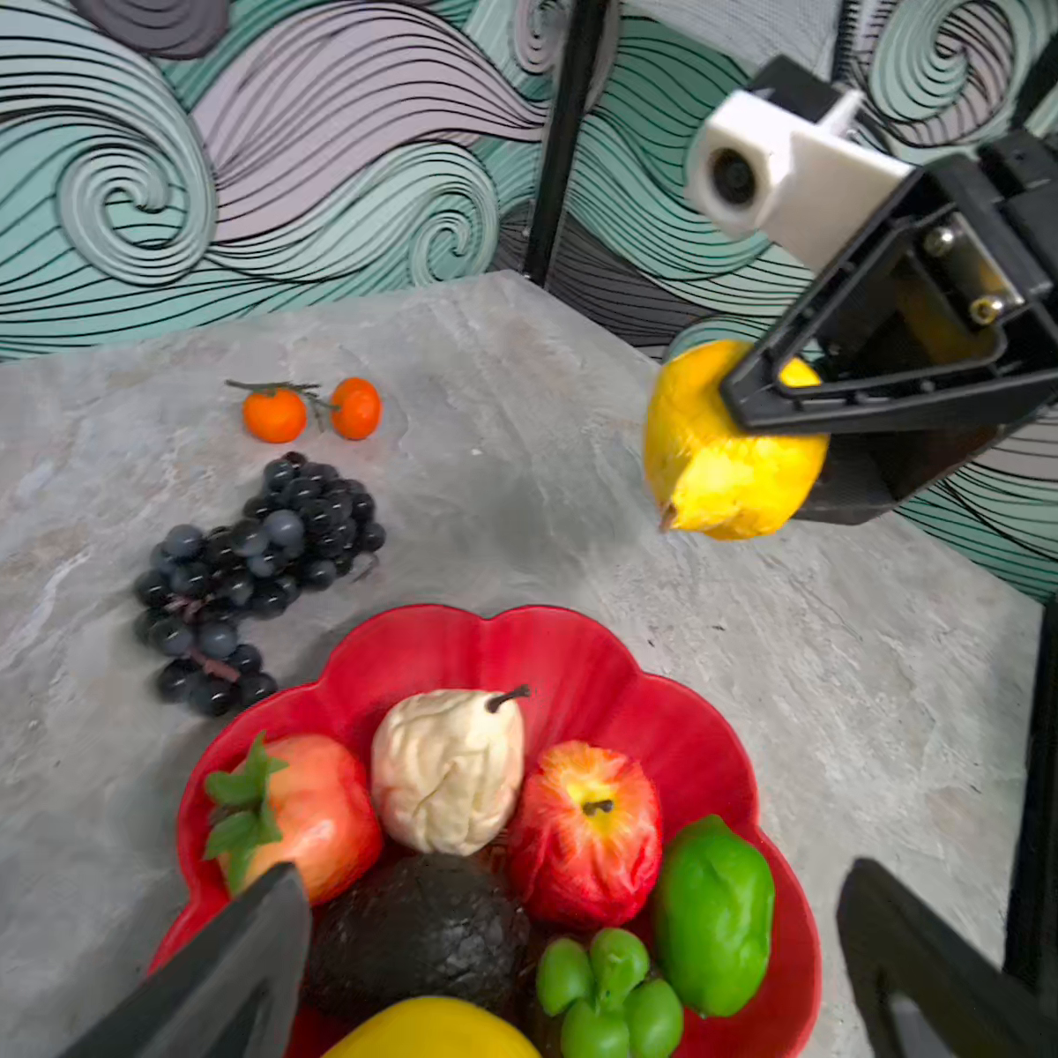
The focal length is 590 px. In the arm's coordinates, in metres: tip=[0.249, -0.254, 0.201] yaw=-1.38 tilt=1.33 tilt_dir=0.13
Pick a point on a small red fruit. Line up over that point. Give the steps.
Small red fruit: pixel (587, 821)
Going straight down, the gripper lands: below the image
Offset right in the image ~ 0.037 m
Offset up in the image ~ 0.072 m
Image right, in the arm's axes = (cos(yaw), sin(yaw)) = (cos(-1.38), sin(-1.38)) = (0.190, -0.982)
Image up, in the arm's axes = (-sin(yaw), cos(yaw)) = (0.982, 0.190)
Move = offset right * image right + offset up * image up = 0.037 * (0.190, -0.982) + 0.072 * (0.982, 0.190) = (0.078, -0.023) m
Target = tip + move = (0.249, -0.254) + (0.078, -0.023) = (0.327, -0.277) m
Distance to move = sqrt(0.078**2 + (-0.023)**2) = 0.081 m
Lined up already (within 0.02 m)? 0.081 >= 0.02, so no
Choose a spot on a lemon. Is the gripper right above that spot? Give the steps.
Lemon: pixel (728, 479)
Going straight down, the gripper lands: below the image
Offset right in the image ~ 0.037 m
Offset up in the image ~ 0.087 m
Image right, in the arm's axes = (cos(yaw), sin(yaw)) = (cos(-1.38), sin(-1.38)) = (0.190, -0.982)
Image up, in the arm's axes = (-sin(yaw), cos(yaw)) = (0.982, 0.190)
Move = offset right * image right + offset up * image up = 0.037 * (0.190, -0.982) + 0.087 * (0.982, 0.190) = (0.092, -0.020) m
Target = tip + move = (0.249, -0.254) + (0.092, -0.020) = (0.341, -0.274) m
Distance to move = sqrt(0.092**2 + (-0.020)**2) = 0.094 m
Lined up (within 0.02 m)? 0.094 >= 0.02, so no
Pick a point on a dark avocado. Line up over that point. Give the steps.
Dark avocado: pixel (428, 931)
Going straight down, the gripper lands: below the image
Offset right in the image ~ -0.019 m
Offset up in the image ~ 0.034 m
Image right, in the arm's axes = (cos(yaw), sin(yaw)) = (cos(-1.38), sin(-1.38)) = (0.190, -0.982)
Image up, in the arm's axes = (-sin(yaw), cos(yaw)) = (0.982, 0.190)
Move = offset right * image right + offset up * image up = -0.019 * (0.190, -0.982) + 0.034 * (0.982, 0.190) = (0.030, 0.025) m
Target = tip + move = (0.249, -0.254) + (0.030, 0.025) = (0.279, -0.229) m
Distance to move = sqrt(0.030**2 + 0.025**2) = 0.039 m
Lined up already (within 0.02 m)? 0.039 >= 0.02, so no
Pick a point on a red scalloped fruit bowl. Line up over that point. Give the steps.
Red scalloped fruit bowl: pixel (422, 648)
Going straight down, the gripper lands: below the image
Offset right in the image ~ -0.043 m
Offset up in the image ~ 0.160 m
Image right, in the arm's axes = (cos(yaw), sin(yaw)) = (cos(-1.38), sin(-1.38)) = (0.190, -0.982)
Image up, in the arm's axes = (-sin(yaw), cos(yaw)) = (0.982, 0.190)
Move = offset right * image right + offset up * image up = -0.043 * (0.190, -0.982) + 0.160 * (0.982, 0.190) = (0.149, 0.073) m
Target = tip + move = (0.249, -0.254) + (0.149, 0.073) = (0.398, -0.181) m
Distance to move = sqrt(0.149**2 + 0.073**2) = 0.166 m
Lined up already (within 0.02 m)? 0.166 >= 0.02, so no
